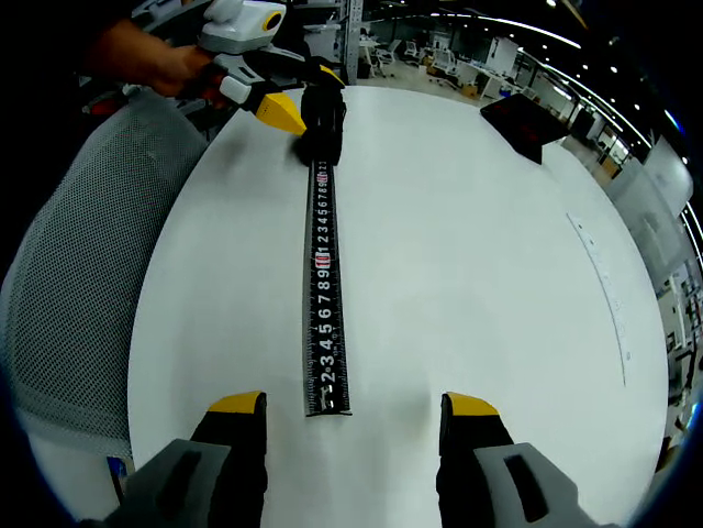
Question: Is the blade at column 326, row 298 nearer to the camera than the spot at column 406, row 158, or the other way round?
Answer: the blade at column 326, row 298

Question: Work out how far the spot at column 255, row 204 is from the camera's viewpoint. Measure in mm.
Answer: 204 millimetres

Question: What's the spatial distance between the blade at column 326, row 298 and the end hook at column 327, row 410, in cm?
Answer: 7.0 centimetres

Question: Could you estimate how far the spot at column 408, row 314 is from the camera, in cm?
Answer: 15.9 centimetres

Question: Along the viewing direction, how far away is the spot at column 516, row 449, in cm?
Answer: 4.4 centimetres

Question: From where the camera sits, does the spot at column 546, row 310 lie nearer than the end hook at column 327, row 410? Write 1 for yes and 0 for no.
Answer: 0

